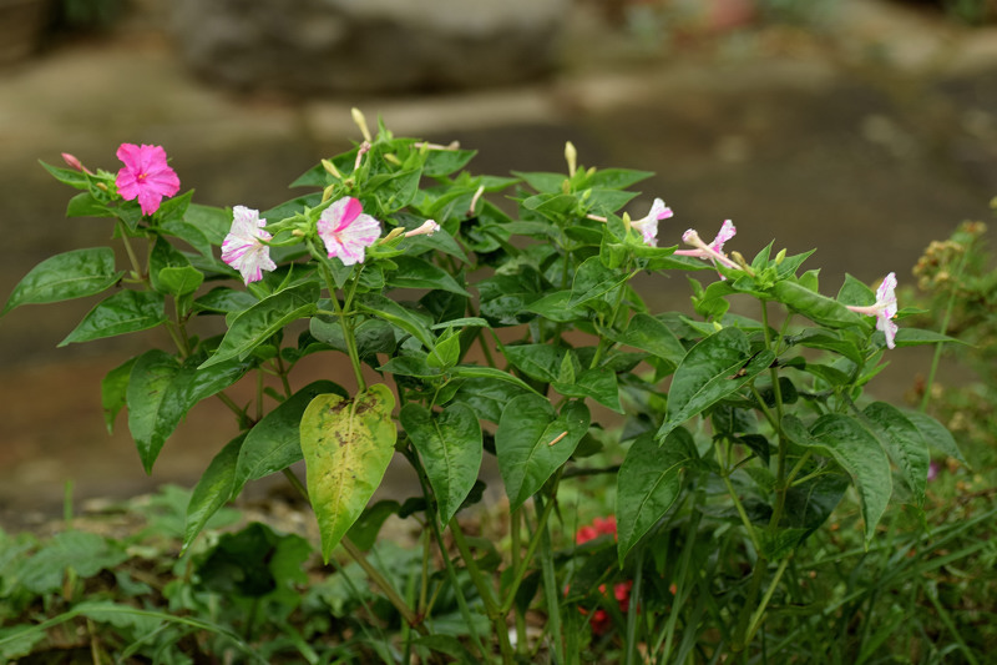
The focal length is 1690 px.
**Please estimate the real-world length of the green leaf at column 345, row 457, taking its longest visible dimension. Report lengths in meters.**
about 0.07 m

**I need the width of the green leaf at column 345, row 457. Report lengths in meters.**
about 0.04 m

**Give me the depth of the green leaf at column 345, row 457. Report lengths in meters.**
about 0.68 m

